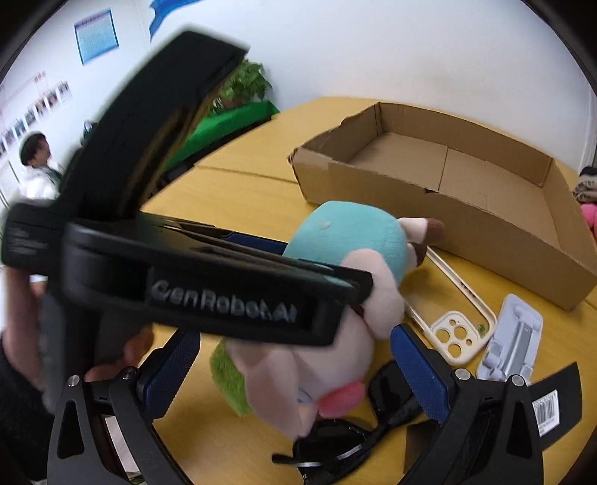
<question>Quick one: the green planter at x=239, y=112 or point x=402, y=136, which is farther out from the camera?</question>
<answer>green planter at x=239, y=112</answer>
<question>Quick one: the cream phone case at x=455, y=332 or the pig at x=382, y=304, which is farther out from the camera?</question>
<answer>cream phone case</answer>
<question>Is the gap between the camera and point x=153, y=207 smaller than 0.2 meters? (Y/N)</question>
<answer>N</answer>
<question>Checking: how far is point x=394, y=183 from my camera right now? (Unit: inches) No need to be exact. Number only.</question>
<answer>9</answer>
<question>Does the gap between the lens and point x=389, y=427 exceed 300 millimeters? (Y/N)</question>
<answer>N</answer>
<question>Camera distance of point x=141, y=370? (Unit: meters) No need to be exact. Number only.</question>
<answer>0.06</answer>
